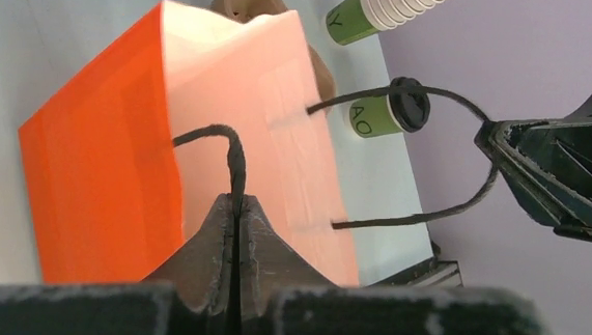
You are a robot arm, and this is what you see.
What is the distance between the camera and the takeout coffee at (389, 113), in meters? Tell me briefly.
Measured from the camera, the takeout coffee at (389, 113) is 0.704 meters away.
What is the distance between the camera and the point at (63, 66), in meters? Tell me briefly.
Measured from the camera, the point at (63, 66) is 0.449 meters away.
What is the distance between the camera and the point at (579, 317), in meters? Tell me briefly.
Measured from the camera, the point at (579, 317) is 0.813 meters away.
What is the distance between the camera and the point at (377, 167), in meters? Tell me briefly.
Measured from the camera, the point at (377, 167) is 0.821 meters away.
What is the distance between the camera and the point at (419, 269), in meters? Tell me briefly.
Measured from the camera, the point at (419, 269) is 0.855 meters away.
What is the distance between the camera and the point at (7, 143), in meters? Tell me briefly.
Measured from the camera, the point at (7, 143) is 0.397 meters away.
